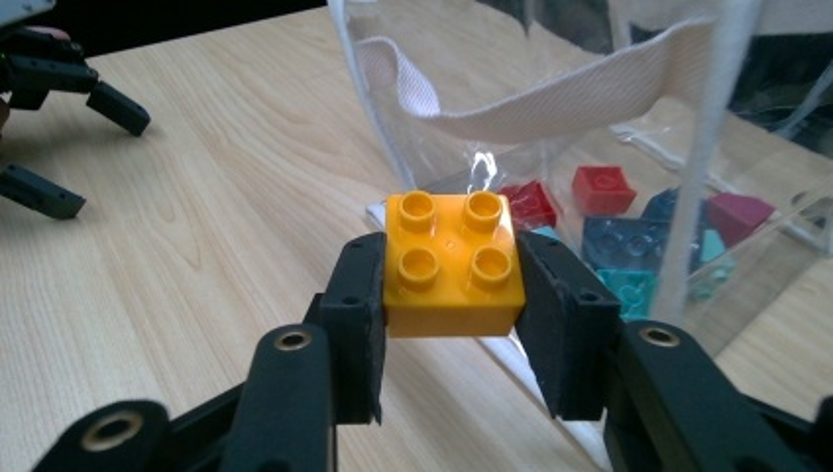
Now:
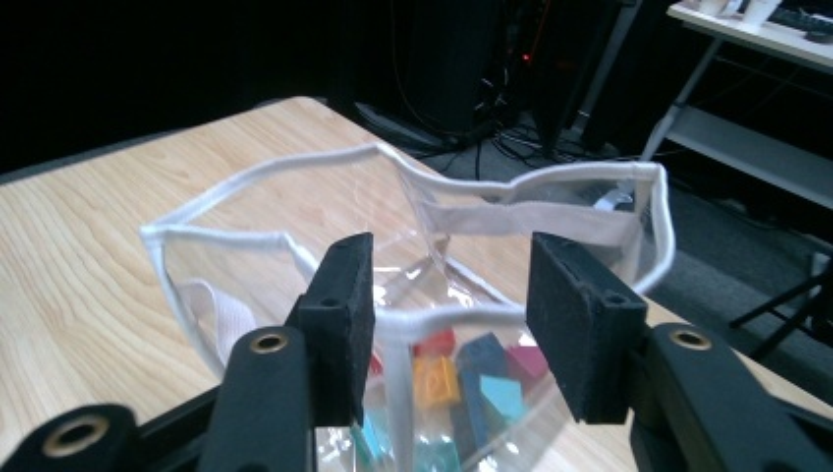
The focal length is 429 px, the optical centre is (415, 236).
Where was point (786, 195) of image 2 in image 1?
out of view
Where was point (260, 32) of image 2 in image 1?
out of view
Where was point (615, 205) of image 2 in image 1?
out of view
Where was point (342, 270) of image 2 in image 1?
on the gripper
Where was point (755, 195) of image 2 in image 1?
out of view
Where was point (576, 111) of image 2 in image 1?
hidden
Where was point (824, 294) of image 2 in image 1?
out of view
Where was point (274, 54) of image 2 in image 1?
out of view
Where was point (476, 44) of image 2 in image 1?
out of view
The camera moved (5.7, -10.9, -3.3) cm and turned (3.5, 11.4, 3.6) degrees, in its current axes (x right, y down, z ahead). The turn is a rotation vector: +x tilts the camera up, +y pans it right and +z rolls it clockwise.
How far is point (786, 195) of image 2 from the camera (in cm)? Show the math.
Same point in image 1: out of view, so can't triangulate
Depth ≈ 175.4 cm
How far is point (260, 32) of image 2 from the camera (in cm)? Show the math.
Same point in image 1: out of view, so can't triangulate
Depth ≈ 138.9 cm
